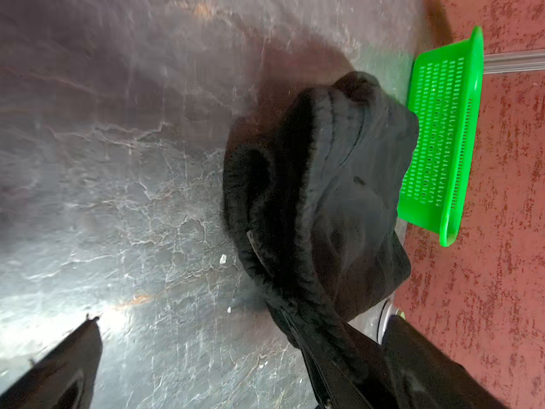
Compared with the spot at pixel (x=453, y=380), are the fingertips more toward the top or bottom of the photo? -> top
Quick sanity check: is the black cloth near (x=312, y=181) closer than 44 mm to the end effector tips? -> no
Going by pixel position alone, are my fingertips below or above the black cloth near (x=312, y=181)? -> below
